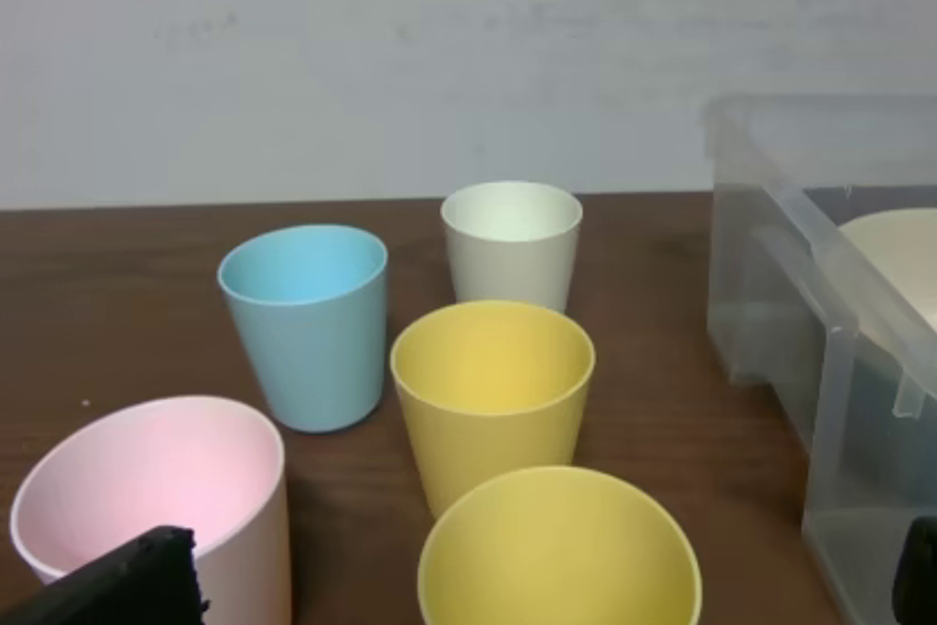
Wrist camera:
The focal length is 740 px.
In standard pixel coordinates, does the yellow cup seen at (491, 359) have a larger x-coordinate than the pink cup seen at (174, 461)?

yes

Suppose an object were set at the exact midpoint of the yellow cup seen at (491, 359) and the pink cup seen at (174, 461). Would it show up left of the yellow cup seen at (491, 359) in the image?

yes

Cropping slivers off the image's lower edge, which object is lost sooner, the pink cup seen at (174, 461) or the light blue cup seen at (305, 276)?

the pink cup

